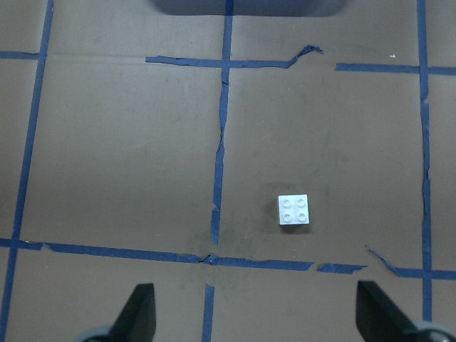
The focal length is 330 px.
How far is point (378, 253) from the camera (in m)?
0.370
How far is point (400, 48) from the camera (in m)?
0.401
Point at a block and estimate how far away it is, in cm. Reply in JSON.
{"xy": [293, 208], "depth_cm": 36.4}
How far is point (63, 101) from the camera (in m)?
0.419
